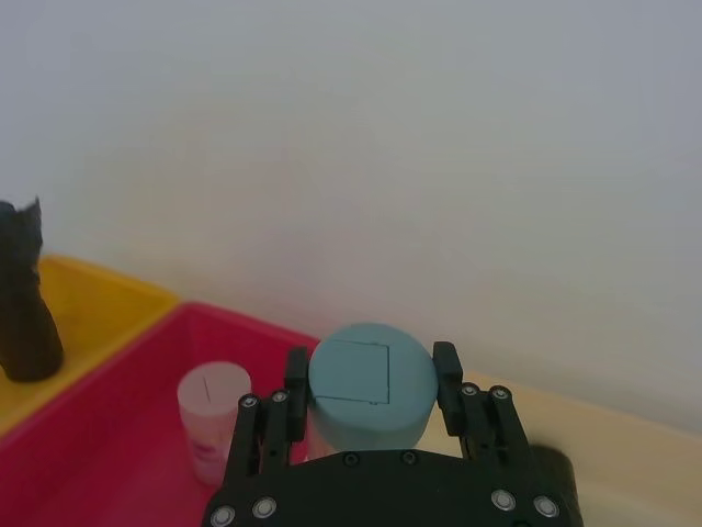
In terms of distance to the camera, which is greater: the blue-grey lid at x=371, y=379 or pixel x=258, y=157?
Pixel x=258, y=157
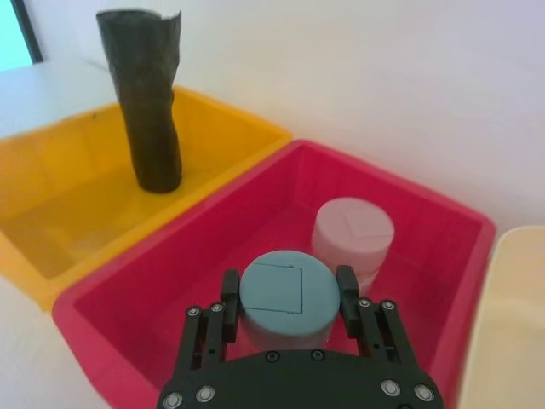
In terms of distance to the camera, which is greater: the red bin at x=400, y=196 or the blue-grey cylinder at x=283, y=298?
The red bin
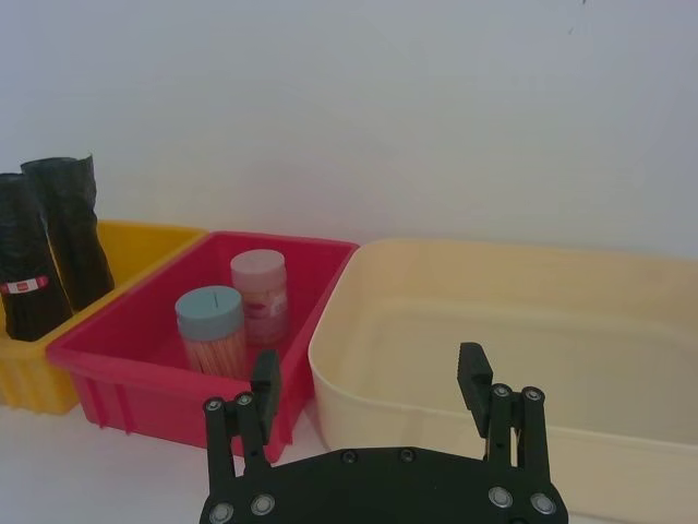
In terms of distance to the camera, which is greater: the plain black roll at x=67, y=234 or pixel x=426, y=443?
The plain black roll at x=67, y=234
